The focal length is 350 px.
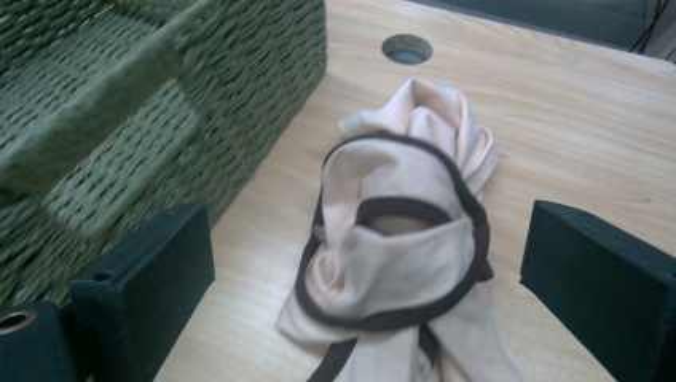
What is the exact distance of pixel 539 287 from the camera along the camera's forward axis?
87 mm

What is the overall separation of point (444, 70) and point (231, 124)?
207 millimetres

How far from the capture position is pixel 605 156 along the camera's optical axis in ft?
0.859

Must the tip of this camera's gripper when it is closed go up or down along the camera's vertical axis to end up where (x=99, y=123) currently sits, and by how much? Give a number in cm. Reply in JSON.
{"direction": "up", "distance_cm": 3.3}

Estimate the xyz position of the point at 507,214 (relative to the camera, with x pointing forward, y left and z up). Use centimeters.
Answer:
(23.6, -11.6, -1.6)

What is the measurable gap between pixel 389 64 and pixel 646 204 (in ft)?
0.744

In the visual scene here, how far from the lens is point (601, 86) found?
0.304 m

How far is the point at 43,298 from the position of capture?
140 mm

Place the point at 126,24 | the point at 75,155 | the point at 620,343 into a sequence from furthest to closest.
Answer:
the point at 126,24
the point at 75,155
the point at 620,343

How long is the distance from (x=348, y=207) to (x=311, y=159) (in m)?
0.063

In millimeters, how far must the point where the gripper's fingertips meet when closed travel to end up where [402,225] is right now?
43

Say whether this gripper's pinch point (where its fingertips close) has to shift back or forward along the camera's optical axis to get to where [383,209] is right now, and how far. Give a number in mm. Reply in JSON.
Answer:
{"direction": "forward", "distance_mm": 43}

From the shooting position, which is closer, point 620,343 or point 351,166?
point 620,343

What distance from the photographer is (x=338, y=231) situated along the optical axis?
0.701 feet

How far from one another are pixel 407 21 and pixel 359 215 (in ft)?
0.925

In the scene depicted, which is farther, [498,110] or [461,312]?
[498,110]

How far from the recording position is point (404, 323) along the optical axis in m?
0.150

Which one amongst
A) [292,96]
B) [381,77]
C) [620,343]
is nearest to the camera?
[620,343]

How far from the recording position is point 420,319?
0.149 meters

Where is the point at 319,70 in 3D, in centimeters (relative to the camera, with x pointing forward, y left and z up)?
(30.2, 1.5, 10.4)

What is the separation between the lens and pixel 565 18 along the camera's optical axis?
4.769 feet

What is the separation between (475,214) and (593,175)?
133 millimetres

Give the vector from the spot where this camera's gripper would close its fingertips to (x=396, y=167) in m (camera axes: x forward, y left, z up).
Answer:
(0.051, -0.019, 0.017)

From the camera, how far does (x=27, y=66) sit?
31.8 cm

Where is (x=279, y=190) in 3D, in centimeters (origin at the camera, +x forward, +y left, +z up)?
(24.8, 4.1, 0.0)

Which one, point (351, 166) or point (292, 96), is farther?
point (292, 96)

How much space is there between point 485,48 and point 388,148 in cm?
23.4
